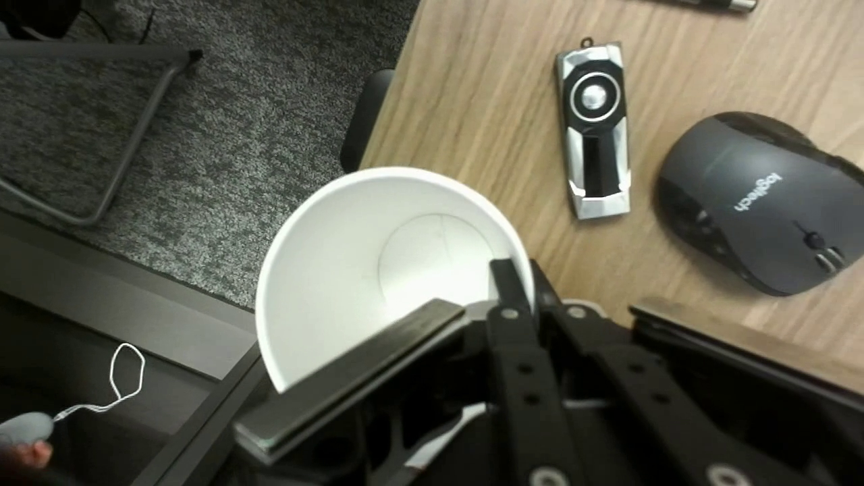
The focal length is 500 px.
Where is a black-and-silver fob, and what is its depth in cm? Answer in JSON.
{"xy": [597, 155], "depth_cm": 23.7}
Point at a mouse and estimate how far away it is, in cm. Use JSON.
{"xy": [763, 203], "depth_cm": 21.0}
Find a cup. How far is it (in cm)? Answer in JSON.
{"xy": [324, 263], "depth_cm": 19.6}
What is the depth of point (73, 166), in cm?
105.7
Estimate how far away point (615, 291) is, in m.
0.273
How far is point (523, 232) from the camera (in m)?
0.269
